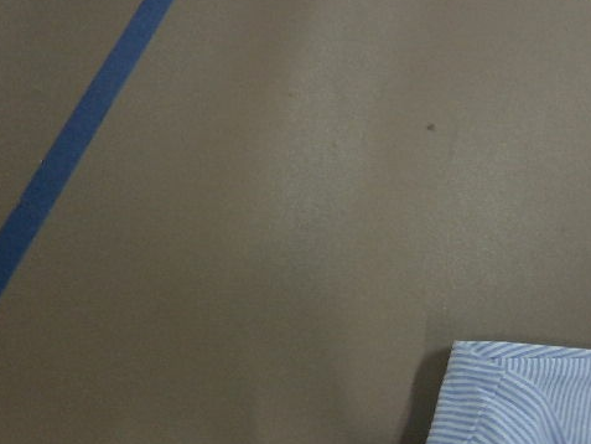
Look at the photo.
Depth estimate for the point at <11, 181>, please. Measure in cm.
about 19.6 cm

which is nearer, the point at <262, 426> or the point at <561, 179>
the point at <262, 426>

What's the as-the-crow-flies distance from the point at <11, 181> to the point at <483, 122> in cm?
about 18.7 cm

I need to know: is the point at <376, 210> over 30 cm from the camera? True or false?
false

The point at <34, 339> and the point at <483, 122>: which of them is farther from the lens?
the point at <483, 122>

